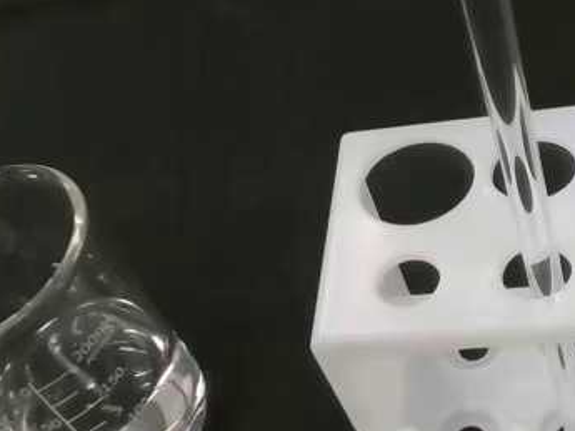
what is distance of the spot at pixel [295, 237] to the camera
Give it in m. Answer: I'd say 0.387m.
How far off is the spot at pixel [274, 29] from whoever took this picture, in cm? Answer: Somewhere near 47.5cm.
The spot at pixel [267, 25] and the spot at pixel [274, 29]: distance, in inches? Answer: Around 0.2in.
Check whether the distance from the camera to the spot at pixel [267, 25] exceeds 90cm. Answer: Nope.
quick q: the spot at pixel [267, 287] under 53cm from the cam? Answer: Yep.
